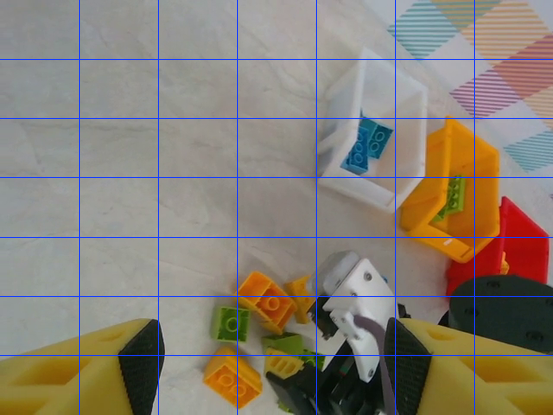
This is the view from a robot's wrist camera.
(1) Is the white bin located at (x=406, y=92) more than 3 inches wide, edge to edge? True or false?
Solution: True.
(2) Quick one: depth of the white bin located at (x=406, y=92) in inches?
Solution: About 18.6 inches from the camera.
